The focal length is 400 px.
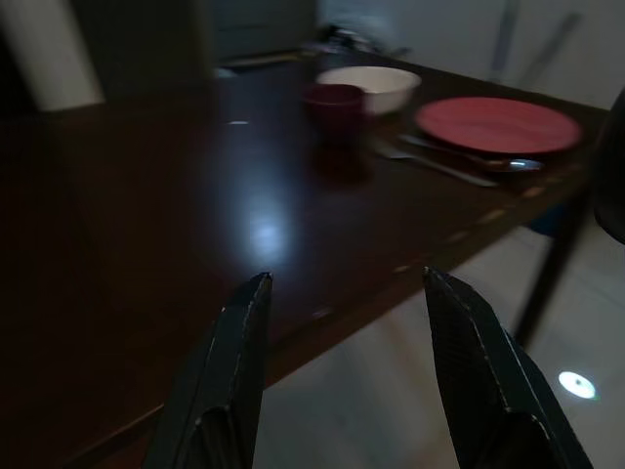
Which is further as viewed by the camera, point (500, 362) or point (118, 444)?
point (118, 444)

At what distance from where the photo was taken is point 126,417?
22.0 cm

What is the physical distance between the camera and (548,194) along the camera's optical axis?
16.37 inches

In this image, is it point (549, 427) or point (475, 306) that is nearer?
point (549, 427)

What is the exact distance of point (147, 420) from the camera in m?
0.22

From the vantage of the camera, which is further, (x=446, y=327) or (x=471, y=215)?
(x=471, y=215)

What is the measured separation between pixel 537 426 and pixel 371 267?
0.821ft

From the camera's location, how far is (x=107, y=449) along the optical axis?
8.37 inches

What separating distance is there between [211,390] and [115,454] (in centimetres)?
19.5

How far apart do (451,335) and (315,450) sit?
923 millimetres

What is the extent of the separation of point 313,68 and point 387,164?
1.650ft

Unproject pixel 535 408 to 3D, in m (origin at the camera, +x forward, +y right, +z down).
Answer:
(0.065, 0.036, 0.029)

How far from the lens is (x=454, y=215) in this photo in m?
0.37

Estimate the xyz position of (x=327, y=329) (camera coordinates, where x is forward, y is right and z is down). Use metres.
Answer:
(0.281, 0.008, 0.068)

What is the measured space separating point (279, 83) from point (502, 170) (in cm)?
51.6

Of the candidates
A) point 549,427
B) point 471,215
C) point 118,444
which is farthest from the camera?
point 471,215

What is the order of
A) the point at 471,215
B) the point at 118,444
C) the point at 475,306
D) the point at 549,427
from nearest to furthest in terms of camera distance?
the point at 549,427 → the point at 475,306 → the point at 118,444 → the point at 471,215

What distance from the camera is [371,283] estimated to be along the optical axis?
300 millimetres

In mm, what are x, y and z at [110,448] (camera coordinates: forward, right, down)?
(214, -111, 116)

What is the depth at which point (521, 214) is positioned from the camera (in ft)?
1.29

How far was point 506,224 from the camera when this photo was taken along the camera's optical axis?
38.3cm

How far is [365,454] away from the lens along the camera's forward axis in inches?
34.51
